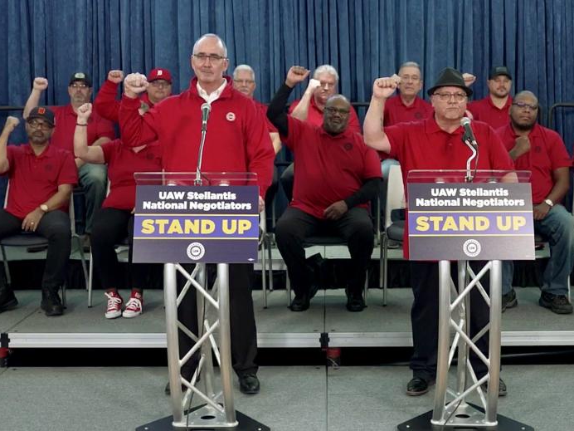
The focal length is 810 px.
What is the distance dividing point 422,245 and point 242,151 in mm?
1071

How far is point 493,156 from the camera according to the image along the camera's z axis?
362 centimetres

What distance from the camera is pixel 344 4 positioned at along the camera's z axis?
20.6 ft

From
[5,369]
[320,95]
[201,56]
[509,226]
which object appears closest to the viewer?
[509,226]

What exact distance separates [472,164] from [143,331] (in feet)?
6.38

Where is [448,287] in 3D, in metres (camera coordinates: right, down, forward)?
(0.60, 0.27, 3.05)

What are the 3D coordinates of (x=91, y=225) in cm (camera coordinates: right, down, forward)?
(-123, 6, 506)

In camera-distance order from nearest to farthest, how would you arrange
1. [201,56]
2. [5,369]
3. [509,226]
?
1. [509,226]
2. [201,56]
3. [5,369]

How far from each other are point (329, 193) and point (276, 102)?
713 millimetres

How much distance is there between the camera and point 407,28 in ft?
20.6

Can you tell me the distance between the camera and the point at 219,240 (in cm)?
301

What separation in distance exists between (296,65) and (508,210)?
143 inches

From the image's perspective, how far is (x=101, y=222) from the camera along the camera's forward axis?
475 centimetres

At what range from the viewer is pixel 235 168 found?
3.69m

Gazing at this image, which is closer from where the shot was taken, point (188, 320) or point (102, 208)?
point (188, 320)

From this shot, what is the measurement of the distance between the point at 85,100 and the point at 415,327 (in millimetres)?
3194

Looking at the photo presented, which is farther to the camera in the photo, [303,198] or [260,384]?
[303,198]

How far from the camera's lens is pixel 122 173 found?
4938 millimetres

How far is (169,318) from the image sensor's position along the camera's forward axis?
120 inches

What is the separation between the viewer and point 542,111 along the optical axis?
612 cm

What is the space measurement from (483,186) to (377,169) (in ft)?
6.17

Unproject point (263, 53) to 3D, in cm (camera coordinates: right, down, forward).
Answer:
(-18, -126, 631)

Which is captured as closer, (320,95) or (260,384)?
(260,384)
